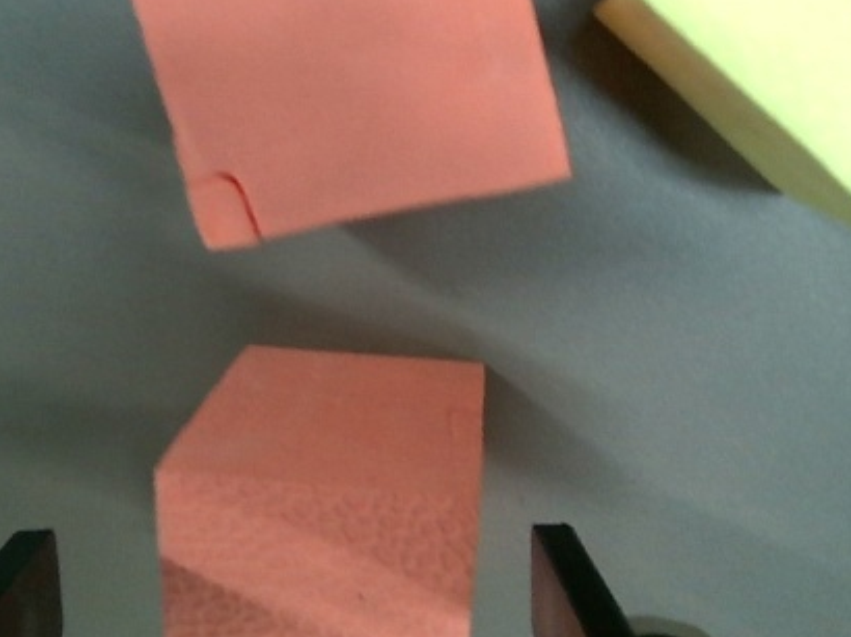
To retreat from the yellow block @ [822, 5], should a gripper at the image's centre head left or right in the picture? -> left
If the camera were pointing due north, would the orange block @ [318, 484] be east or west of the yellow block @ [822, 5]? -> west
